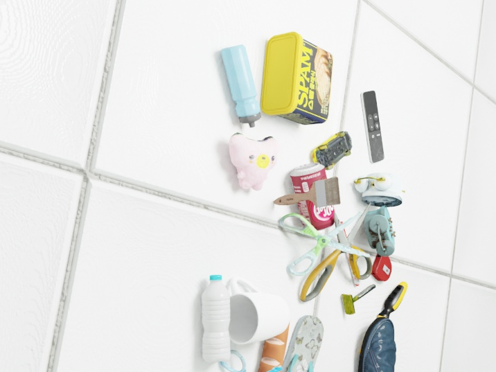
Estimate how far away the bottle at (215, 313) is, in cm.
99.1
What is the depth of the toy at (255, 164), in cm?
103.6
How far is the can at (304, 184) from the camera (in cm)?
114.2
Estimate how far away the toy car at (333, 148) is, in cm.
120.5
